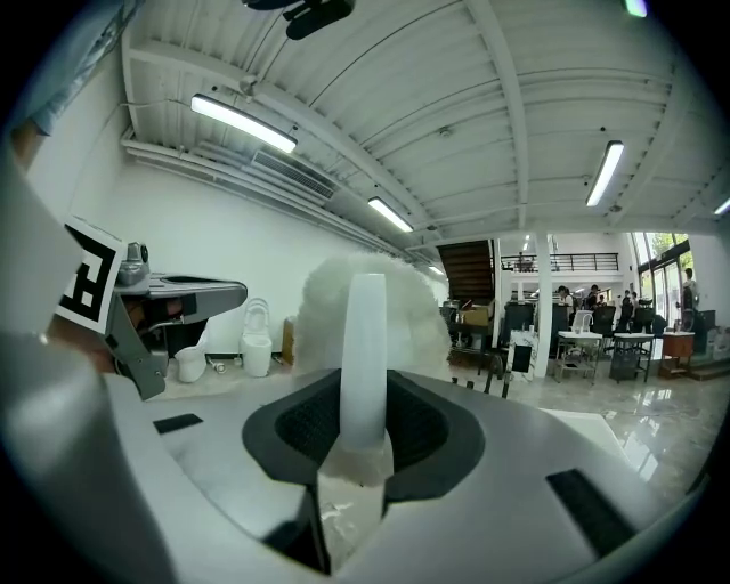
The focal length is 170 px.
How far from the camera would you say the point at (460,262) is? About 14.1 ft.
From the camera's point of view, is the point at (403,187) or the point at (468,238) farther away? The point at (468,238).
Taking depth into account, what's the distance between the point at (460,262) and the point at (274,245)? About 14.5 ft.
